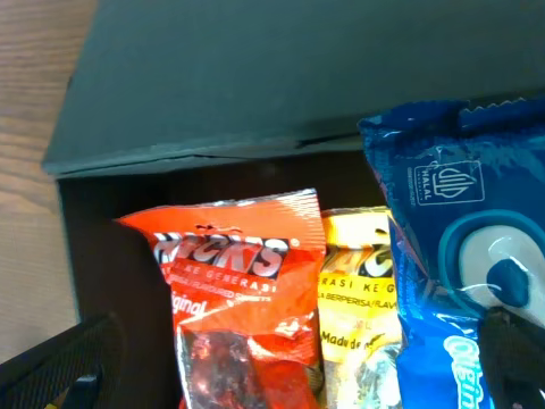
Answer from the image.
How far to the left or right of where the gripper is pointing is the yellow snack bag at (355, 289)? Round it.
2cm right.
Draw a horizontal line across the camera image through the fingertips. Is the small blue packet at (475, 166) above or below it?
Above.
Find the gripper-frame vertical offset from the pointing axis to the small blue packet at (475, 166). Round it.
4cm up.
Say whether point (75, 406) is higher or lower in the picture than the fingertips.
Lower.
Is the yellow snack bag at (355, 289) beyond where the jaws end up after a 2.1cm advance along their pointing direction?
Yes.
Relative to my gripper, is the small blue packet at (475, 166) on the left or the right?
Right.
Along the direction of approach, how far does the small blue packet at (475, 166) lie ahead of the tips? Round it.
Roughly 2cm.
